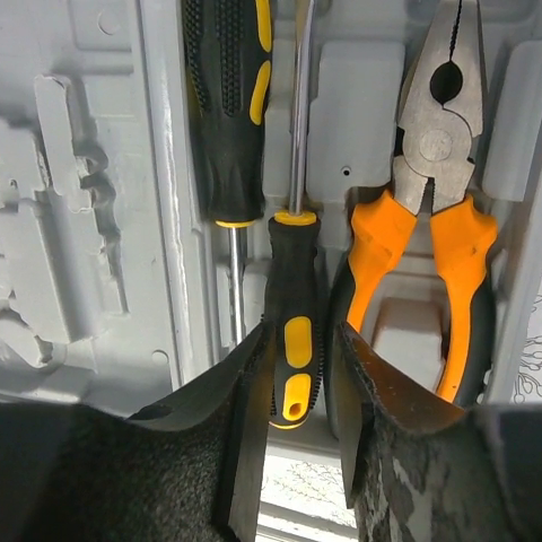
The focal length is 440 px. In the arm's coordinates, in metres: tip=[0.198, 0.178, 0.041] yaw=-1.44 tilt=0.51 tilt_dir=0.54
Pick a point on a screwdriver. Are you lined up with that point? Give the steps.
Screwdriver: pixel (227, 33)
Going straight down, the gripper lands at: (305, 325)
Offset right in the picture ≈ -0.023 m
Offset up in the picture ≈ 0.091 m
Picture right, in the arm's axes = (cos(yaw), sin(yaw)) = (cos(-1.44), sin(-1.44)) = (0.130, -0.991)
Picture up, in the arm's axes = (-sin(yaw), cos(yaw)) = (0.991, 0.130)
Move = offset right × picture right + offset up × picture up = -0.023 × (0.130, -0.991) + 0.091 × (0.991, 0.130) = (0.087, 0.035) m
Target = tip + move = (0.198, 0.178) + (0.087, 0.035) = (0.285, 0.213) m
Length of the move = √(0.087² + 0.035²) = 0.094 m
Lined up (within 0.02 m)? 0.094 ≥ 0.02, so no
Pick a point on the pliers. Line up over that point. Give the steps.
Pliers: pixel (443, 89)
Going straight down, the gripper lands at: (305, 325)
Offset right in the picture ≈ 0.038 m
Offset up in the picture ≈ 0.076 m
Picture right, in the arm's axes = (cos(yaw), sin(yaw)) = (cos(-1.44), sin(-1.44)) = (0.130, -0.991)
Picture up, in the arm's axes = (-sin(yaw), cos(yaw)) = (0.991, 0.130)
Move = offset right × picture right + offset up × picture up = 0.038 × (0.130, -0.991) + 0.076 × (0.991, 0.130) = (0.080, -0.028) m
Target = tip + move = (0.198, 0.178) + (0.080, -0.028) = (0.278, 0.150) m
Length of the move = √(0.080² + (-0.028)²) = 0.085 m
Lined up before the move (within 0.02 m)? 0.085 ≥ 0.02, so no
